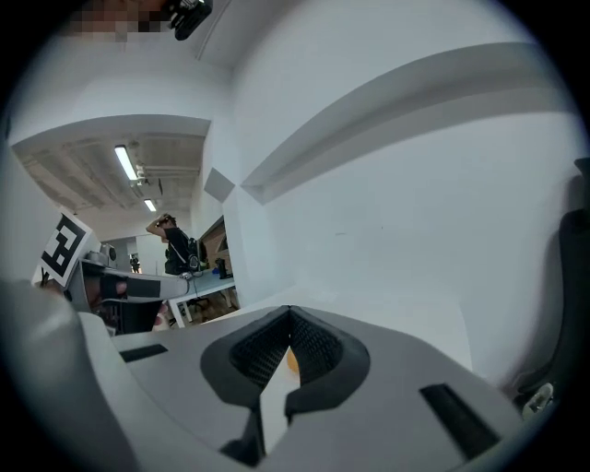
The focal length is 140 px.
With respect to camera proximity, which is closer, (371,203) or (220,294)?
(371,203)

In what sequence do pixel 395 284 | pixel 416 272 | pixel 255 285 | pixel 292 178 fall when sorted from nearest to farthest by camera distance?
pixel 416 272 < pixel 395 284 < pixel 292 178 < pixel 255 285

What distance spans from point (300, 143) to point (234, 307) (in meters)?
2.502

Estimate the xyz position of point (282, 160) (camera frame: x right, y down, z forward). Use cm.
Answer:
(-6.7, -41.6, 71.2)

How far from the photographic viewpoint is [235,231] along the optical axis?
100.5cm

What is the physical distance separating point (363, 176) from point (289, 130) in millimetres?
371

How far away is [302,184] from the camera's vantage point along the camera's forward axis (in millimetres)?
714

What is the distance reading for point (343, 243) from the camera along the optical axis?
1.930 ft

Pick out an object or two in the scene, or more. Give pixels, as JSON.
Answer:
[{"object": "food", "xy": [293, 359]}]

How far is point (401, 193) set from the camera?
39.6cm

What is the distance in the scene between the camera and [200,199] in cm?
258.8

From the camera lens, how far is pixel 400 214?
408mm

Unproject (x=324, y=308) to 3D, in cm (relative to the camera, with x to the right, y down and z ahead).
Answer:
(12.4, 29.5, 52.4)

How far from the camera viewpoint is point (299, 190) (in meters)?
0.739

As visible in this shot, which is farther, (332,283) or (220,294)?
(220,294)

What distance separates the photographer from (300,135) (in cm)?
52.1

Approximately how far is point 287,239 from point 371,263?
0.509 metres

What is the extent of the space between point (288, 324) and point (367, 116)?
0.696 meters
